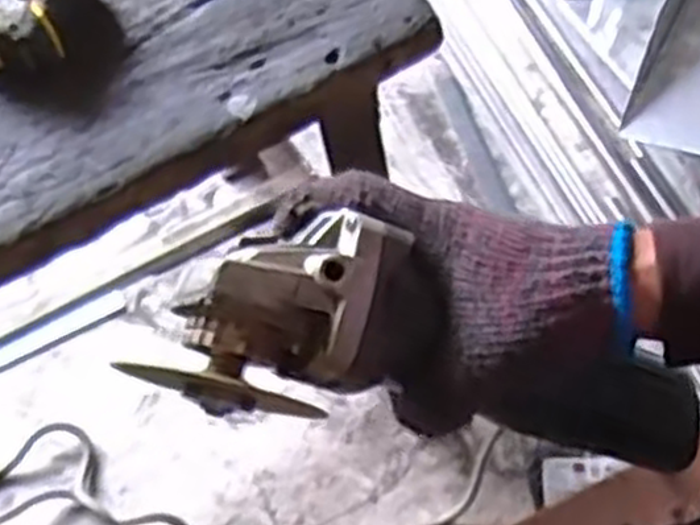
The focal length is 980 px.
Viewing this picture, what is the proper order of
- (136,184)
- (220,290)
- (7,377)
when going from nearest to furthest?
(220,290) < (136,184) < (7,377)

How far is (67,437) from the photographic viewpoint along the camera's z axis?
2.906 ft

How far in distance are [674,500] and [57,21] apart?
1.478 feet

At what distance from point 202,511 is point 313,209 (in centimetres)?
46.8

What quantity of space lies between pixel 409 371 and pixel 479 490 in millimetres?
433

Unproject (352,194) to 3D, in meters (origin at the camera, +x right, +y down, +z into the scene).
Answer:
(0.001, -0.031, 0.447)

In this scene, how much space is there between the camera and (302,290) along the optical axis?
0.41 metres

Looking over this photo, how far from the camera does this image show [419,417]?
0.44 meters

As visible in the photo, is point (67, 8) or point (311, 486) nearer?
point (67, 8)

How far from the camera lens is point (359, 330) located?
40.8 cm

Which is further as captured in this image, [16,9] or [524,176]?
[524,176]

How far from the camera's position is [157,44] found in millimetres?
585

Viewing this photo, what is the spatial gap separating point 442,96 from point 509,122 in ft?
0.26

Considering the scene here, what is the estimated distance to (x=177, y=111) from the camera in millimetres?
555

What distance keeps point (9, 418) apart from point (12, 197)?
1.370 feet

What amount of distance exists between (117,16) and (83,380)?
0.42 m

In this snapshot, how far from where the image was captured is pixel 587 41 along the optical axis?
3.400 ft

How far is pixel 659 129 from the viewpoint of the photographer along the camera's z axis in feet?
2.97

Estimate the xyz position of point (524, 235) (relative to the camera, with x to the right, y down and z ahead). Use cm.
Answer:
(7.7, -1.2, 42.8)

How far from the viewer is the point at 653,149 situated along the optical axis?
935 millimetres

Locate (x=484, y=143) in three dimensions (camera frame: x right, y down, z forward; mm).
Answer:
(141, -125, 1010)

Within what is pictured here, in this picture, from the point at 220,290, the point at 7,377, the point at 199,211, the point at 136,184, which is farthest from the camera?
the point at 7,377

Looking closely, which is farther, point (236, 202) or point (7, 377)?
point (7, 377)
